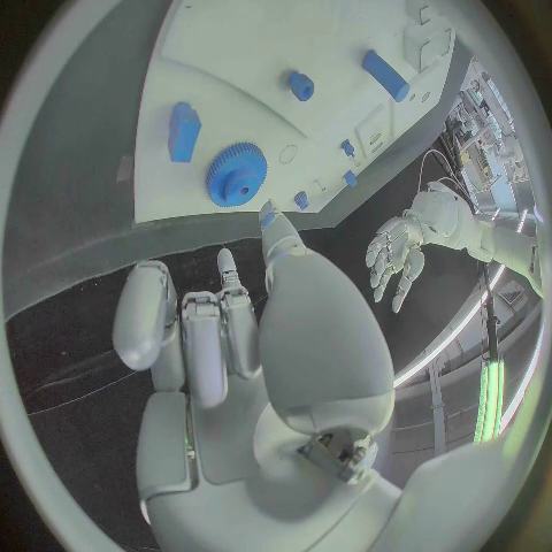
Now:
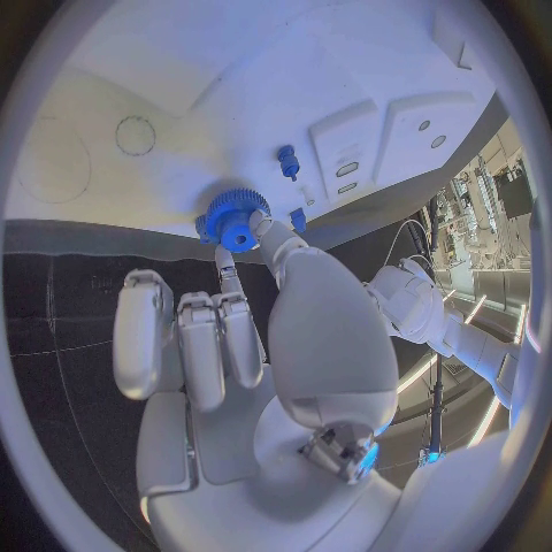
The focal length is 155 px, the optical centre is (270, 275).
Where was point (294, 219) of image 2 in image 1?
[348, 178]
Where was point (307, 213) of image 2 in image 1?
[355, 171]
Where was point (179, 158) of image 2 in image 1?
[302, 160]
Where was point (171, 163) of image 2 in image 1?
[297, 164]
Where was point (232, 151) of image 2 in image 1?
[323, 151]
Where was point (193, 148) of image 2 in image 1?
[308, 154]
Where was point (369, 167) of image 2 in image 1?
[387, 131]
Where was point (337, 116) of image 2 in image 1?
[367, 118]
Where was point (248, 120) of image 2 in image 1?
[332, 135]
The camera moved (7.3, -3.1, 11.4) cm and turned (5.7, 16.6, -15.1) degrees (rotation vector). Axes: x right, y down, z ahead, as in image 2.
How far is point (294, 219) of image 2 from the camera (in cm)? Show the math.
In image 1: (348, 178)
Lens distortion: too large to triangulate
Estimated depth ≈ 20.6 cm
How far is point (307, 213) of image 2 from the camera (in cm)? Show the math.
In image 1: (355, 171)
Lens distortion: too large to triangulate
Estimated depth ≈ 22.8 cm
